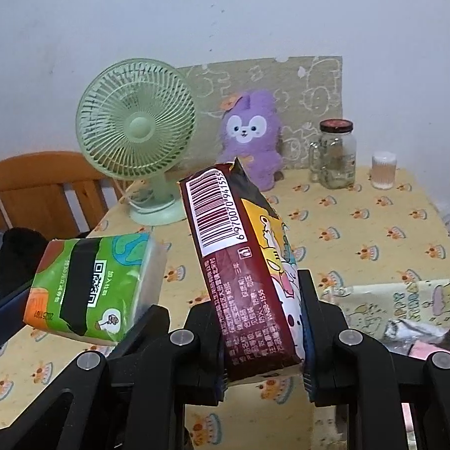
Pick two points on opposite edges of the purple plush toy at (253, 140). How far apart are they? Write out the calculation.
Actual size ~ 12.4 cm
Endpoints: (222, 140), (277, 140)
Size in pixels = 277 - 222 = 55 px
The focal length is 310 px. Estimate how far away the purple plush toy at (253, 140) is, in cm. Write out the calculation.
Depth = focal length * actual size / size in pixels = 310 * 12.4 / 55 = 69.9 cm
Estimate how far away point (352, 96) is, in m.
0.68
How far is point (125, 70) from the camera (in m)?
0.42
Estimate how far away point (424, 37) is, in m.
0.59
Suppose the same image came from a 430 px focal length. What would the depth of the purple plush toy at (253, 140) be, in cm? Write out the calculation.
Depth = focal length * actual size / size in pixels = 430 * 12.4 / 55 = 96.9 cm
